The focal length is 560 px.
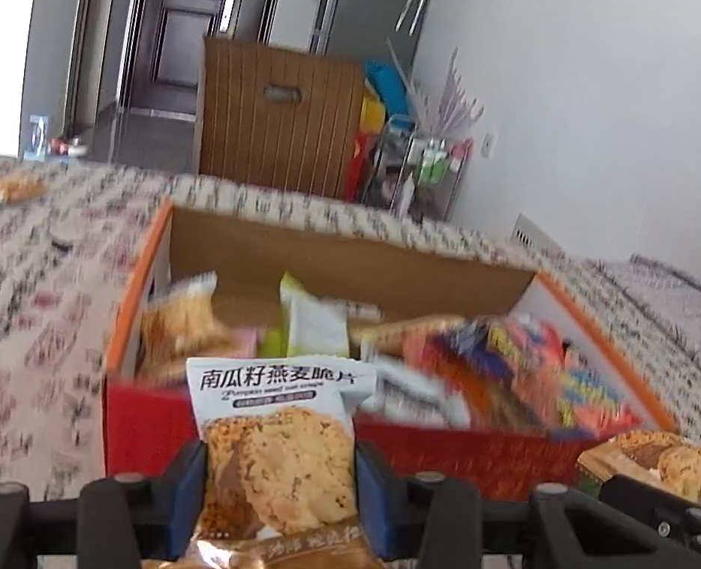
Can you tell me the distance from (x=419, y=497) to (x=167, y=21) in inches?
194.35

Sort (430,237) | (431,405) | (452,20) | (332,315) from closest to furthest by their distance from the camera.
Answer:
1. (431,405)
2. (332,315)
3. (430,237)
4. (452,20)

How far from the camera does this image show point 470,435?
0.833 ft

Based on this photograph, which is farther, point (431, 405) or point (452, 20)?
point (452, 20)

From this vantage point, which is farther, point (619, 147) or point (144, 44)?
point (144, 44)

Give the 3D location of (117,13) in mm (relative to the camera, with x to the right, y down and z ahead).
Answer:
(-1712, -2119, 3671)

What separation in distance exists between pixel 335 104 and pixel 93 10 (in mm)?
3084

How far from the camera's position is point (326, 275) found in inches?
18.12

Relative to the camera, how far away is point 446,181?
229.7cm

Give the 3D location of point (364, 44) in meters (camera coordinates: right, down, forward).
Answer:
(0.105, -1.353, 2.968)

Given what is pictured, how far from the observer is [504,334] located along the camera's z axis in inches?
13.47

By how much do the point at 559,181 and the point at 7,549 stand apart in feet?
5.496

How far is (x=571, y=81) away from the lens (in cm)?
153.3

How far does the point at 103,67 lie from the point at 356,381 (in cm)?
425.3

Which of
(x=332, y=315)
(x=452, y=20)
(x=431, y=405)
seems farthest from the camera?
(x=452, y=20)

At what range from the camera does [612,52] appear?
1.341 meters

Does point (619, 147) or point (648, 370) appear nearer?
point (648, 370)

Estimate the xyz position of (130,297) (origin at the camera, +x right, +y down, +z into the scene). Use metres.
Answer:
(-0.112, 0.006, 0.273)

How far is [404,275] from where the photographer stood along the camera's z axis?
1.550ft

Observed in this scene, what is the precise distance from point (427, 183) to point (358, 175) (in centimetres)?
28.3

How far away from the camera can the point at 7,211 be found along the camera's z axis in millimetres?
487

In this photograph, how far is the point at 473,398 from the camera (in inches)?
13.80

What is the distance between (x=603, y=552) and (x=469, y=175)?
7.152 ft
